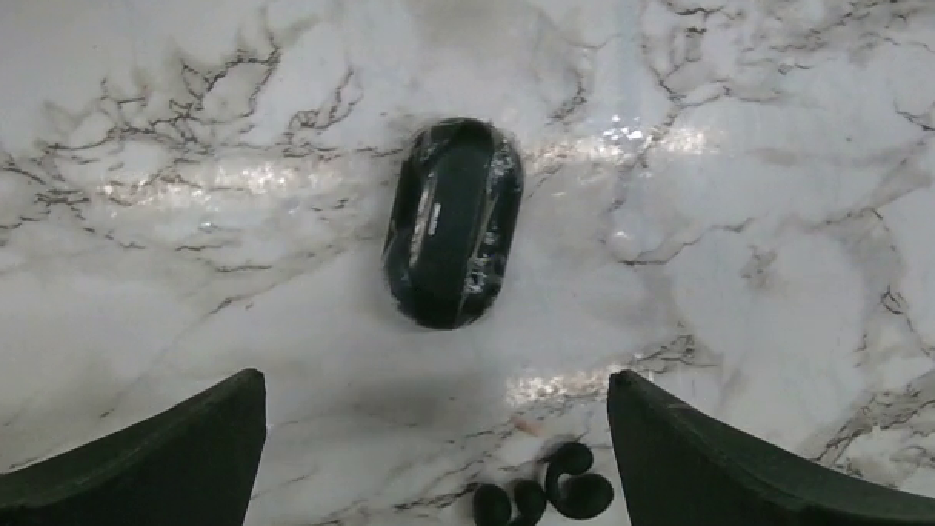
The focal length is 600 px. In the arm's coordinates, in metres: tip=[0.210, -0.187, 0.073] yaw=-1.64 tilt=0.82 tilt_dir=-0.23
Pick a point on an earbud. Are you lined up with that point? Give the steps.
Earbud: pixel (583, 496)
Where the gripper would land if lowered straight down: (414, 352)
Error right in the image ≈ 0.059 m
Error up in the image ≈ -0.052 m
Image right, in the arm's axes = (cos(yaw), sin(yaw)) = (cos(-1.64), sin(-1.64)) = (-0.069, -0.998)
Image up, in the arm's axes = (-sin(yaw), cos(yaw)) = (0.998, -0.069)
Move = error right × image right + error up × image up = 0.059 × (-0.069, -0.998) + (-0.052) × (0.998, -0.069) = (-0.056, -0.055) m
New position = tip + move = (0.210, -0.187) + (-0.056, -0.055) = (0.154, -0.242) m
Length of the move = √((-0.056)² + (-0.055)²) = 0.078 m
Lined up (within 0.02 m)? 0.078 ≥ 0.02, so no
